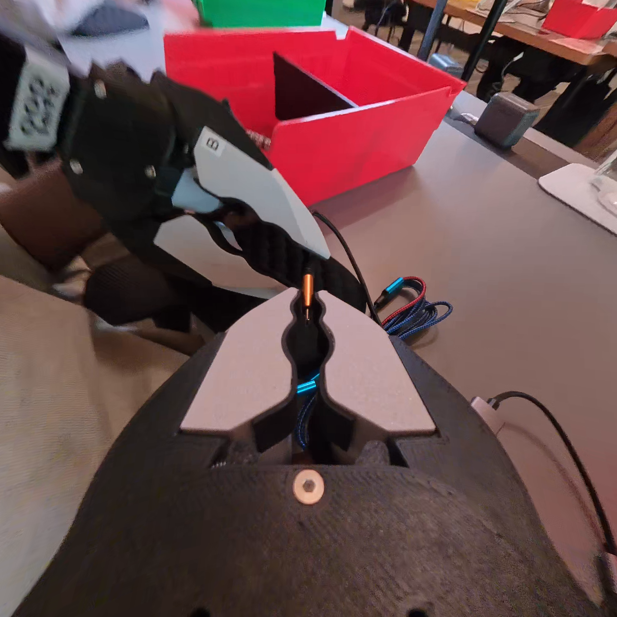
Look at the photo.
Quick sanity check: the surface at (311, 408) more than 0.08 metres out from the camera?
yes
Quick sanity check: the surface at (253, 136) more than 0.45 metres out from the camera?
no
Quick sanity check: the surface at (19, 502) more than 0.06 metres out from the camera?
yes
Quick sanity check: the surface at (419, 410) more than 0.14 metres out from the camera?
no
